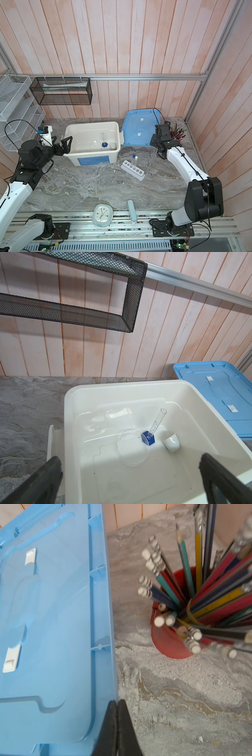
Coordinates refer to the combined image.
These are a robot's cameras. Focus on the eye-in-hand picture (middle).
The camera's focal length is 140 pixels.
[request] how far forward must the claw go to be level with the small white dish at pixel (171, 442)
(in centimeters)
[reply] 23.0
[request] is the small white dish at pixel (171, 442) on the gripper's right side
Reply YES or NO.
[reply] YES.
